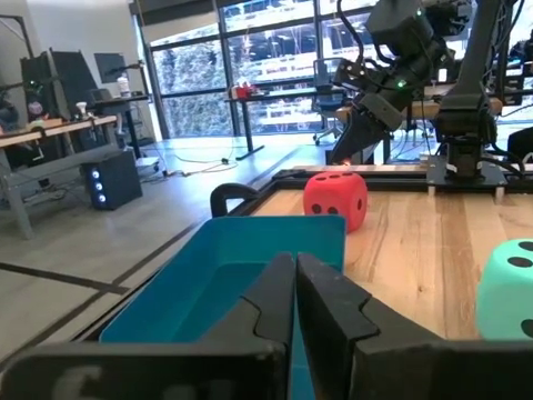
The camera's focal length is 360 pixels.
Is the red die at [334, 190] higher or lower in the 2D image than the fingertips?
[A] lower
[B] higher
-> [B] higher
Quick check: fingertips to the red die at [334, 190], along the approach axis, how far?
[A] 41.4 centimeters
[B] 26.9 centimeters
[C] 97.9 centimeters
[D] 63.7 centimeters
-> [A] 41.4 centimeters
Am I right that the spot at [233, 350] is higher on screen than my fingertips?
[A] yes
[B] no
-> [B] no
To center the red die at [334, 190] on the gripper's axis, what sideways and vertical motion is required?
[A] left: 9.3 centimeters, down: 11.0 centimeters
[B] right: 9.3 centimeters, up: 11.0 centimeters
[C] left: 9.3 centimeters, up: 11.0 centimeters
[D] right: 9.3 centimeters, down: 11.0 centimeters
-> [D] right: 9.3 centimeters, down: 11.0 centimeters
